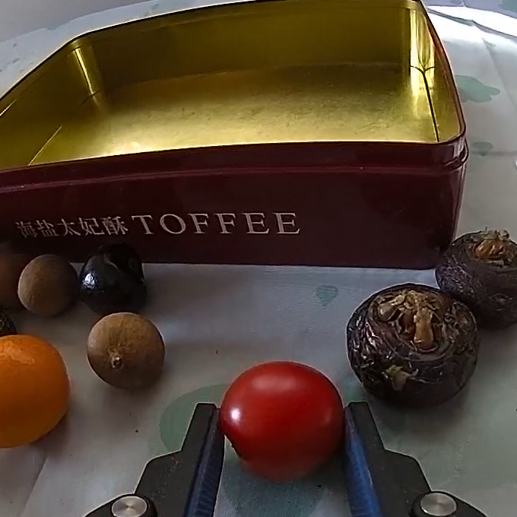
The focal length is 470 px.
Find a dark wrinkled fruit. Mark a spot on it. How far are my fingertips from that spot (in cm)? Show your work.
Where the fingertips would meet: pixel (281, 426), depth ≈ 12.9 cm
Dark wrinkled fruit: pixel (414, 340), depth ≈ 11.9 cm
Forward = object depth - fingertip depth = 11.9 - 12.9 = -1.0 cm
Right of the fingertips ≈ 3.5 cm
Down from the fingertips ≈ -2.5 cm
Straight-line distance = sqrt(forward^2 + right^2 + down^2) = sqrt((-1.0)^2 + 3.5^2 + (-2.5)^2) = 4.4 cm
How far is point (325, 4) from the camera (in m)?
0.24
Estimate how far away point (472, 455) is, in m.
0.12
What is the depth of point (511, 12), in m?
0.34
